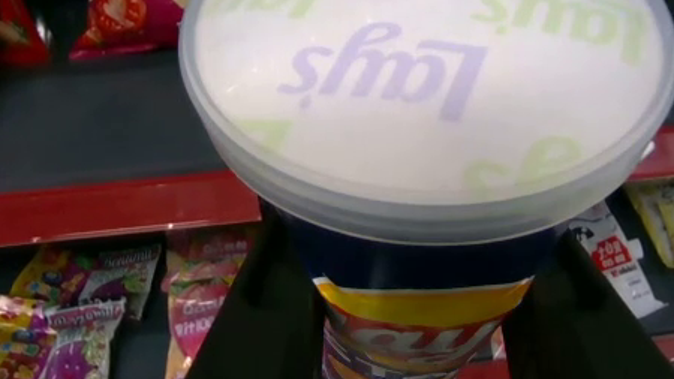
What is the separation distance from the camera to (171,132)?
0.38 meters

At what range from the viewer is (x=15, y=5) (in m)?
0.47

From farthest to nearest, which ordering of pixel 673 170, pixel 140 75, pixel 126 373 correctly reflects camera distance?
pixel 126 373 > pixel 140 75 > pixel 673 170

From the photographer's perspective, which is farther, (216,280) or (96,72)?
(216,280)

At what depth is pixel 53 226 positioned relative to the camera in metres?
0.35

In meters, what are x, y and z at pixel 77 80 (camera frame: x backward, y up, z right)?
(-0.446, 0.098, -0.232)

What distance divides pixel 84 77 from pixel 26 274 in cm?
49.4

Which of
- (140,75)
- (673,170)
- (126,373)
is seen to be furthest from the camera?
(126,373)

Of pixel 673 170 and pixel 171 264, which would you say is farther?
pixel 171 264

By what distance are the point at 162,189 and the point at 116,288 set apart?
500mm

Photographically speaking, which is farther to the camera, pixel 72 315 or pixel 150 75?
pixel 72 315

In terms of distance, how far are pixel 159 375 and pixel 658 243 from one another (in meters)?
0.78

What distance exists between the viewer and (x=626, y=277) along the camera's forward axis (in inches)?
26.90

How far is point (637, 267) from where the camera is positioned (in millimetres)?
690

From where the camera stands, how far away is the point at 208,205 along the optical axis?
0.35 metres

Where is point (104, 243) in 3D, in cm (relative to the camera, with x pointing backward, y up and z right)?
(-83.7, -9.0, -38.7)

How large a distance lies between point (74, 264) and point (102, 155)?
1.749 feet

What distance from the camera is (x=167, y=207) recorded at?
1.136 ft

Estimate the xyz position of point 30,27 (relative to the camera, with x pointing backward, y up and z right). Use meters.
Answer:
(-0.474, 0.154, -0.290)

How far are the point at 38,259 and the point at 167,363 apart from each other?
30.6cm

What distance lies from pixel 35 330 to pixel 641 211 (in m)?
0.96

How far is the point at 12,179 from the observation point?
35.6cm

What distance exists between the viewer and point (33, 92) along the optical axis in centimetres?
43.7
